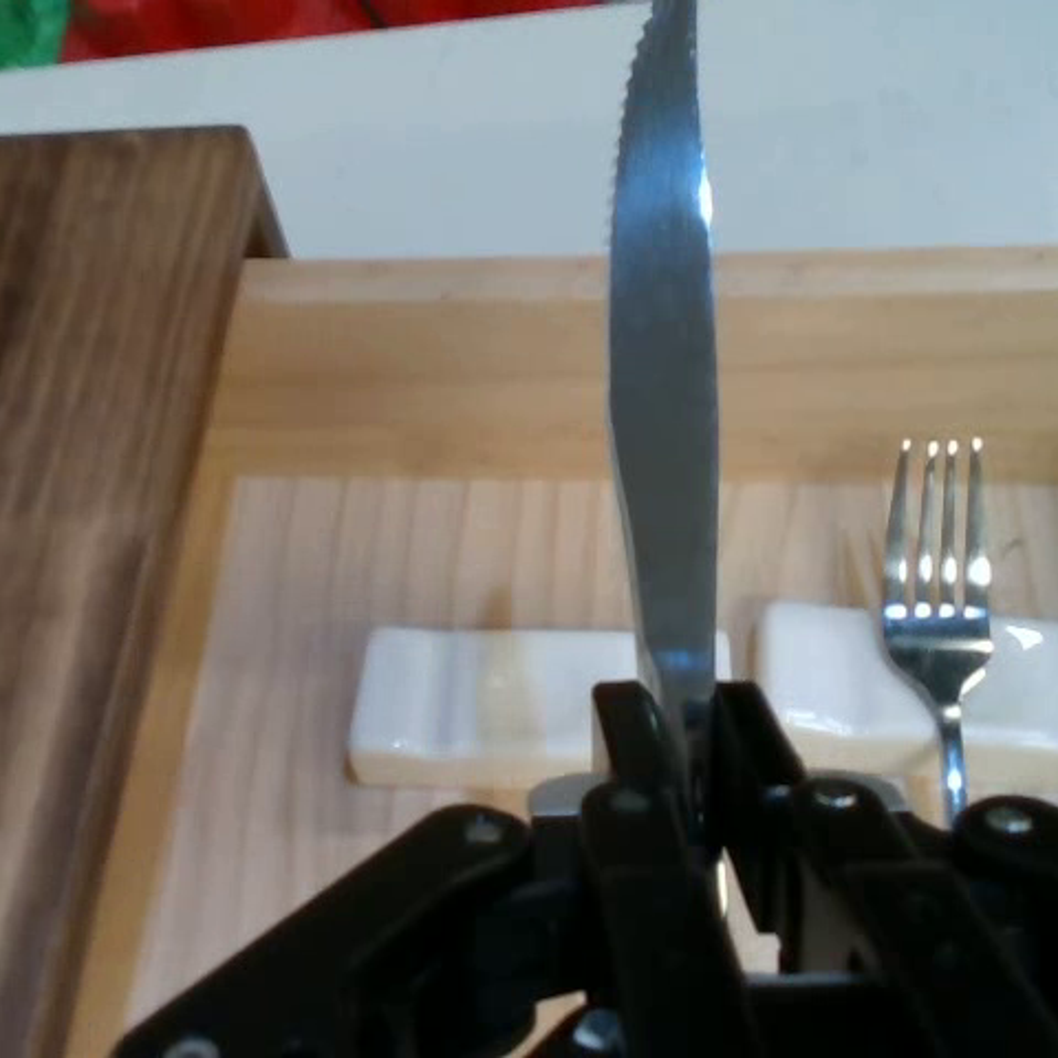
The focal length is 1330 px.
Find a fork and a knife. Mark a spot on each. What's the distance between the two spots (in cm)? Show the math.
Fork: at (937, 640), depth ≈ 35.3 cm
Knife: at (664, 419), depth ≈ 17.2 cm
Offset in the image plane ≈ 11.1 cm
Depth offset = 35.3 - 17.2 = 18.1 cm
Total distance = √(offset in the image plane² + depth offset²) = √(11.1² + 18.1²) = 21.2 cm
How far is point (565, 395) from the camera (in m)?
0.39
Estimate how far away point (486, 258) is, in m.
0.36
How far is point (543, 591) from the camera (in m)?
0.41
